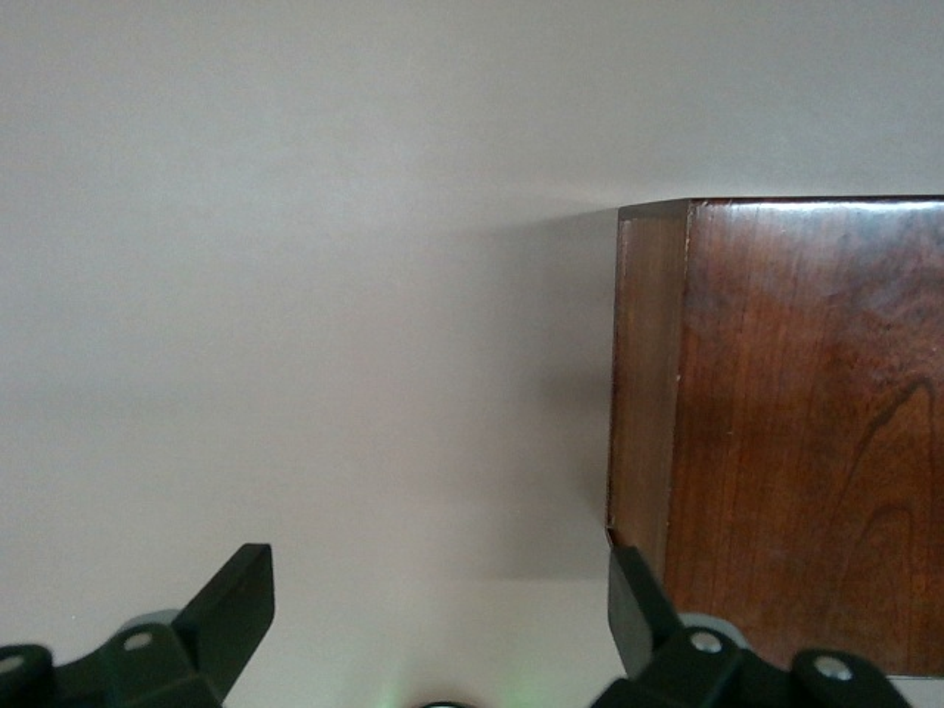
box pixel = (797, 428)
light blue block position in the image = Not in this picture.
